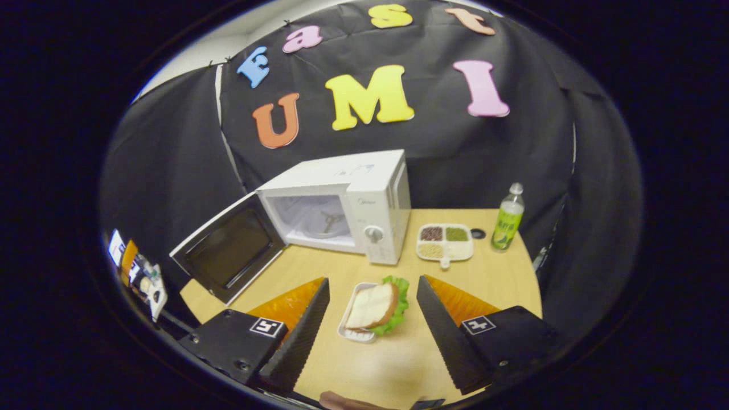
What's the as-the-crow-flies distance from the surface at (364, 271) to the surface at (516, 160)? -> 71.2 cm
Does the divided dish seen at (445, 241) lie beyond 90 cm of the camera? -> no
Guess how far the bottle seen at (507, 217) is from the lens. -> 32.6 cm
